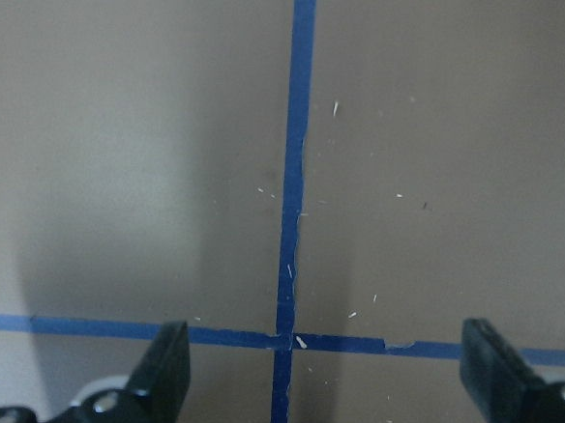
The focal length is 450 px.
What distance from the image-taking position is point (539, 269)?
227 millimetres

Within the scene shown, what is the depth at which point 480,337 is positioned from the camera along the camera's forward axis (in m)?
0.126

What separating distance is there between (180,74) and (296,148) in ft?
0.212

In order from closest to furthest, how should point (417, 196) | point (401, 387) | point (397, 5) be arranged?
point (397, 5), point (417, 196), point (401, 387)

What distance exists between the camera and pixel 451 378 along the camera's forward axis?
246mm

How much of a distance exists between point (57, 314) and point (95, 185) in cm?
7.9

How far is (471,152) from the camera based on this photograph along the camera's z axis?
0.703 feet

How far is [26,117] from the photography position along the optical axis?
225 mm

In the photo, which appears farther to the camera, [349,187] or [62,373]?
[62,373]

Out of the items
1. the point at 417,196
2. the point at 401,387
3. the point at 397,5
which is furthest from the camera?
the point at 401,387

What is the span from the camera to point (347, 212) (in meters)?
0.226

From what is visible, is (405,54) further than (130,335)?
No

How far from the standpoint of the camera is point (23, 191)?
23.5 cm

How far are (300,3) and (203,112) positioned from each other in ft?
0.218

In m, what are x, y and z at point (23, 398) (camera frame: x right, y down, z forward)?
(-0.152, 0.110, 0.268)

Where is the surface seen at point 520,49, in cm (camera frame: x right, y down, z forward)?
(10.7, -7.3, 20.1)

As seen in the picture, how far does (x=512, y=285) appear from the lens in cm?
23.0

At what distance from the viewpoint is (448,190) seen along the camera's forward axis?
22.0cm

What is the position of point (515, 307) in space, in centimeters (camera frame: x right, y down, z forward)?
(12.2, 5.0, 23.3)

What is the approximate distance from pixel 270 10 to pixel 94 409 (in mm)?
175

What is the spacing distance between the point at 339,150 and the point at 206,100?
0.222ft

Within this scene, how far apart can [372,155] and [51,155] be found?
0.159m
